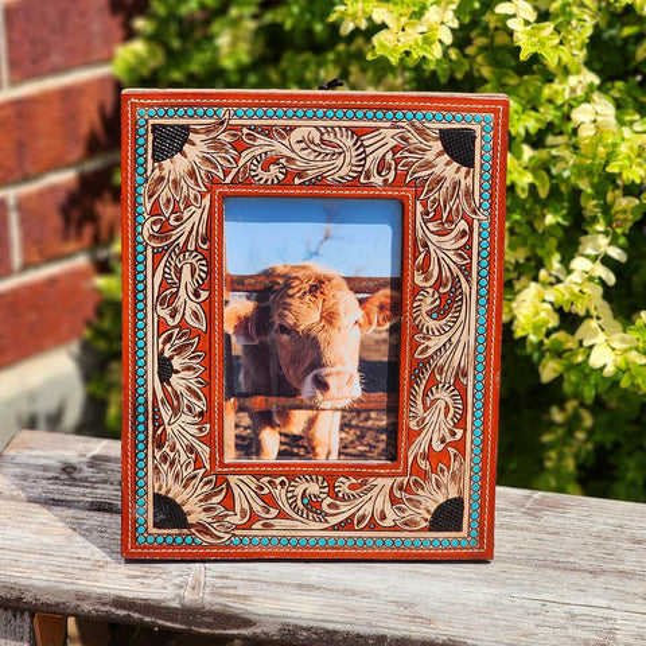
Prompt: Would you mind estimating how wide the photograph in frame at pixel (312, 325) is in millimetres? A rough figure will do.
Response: approximately 207 mm

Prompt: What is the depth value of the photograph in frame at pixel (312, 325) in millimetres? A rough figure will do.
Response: approximately 834 mm

